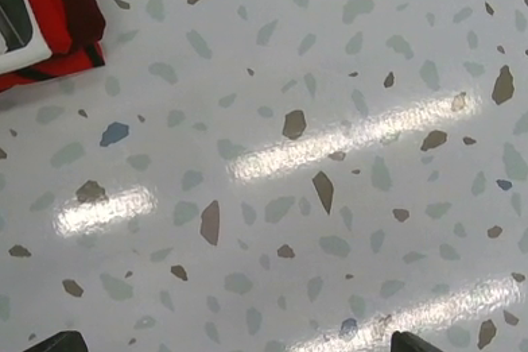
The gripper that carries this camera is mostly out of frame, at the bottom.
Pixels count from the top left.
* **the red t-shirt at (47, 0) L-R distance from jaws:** 10 cm left.
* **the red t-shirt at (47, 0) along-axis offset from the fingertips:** 19 cm.
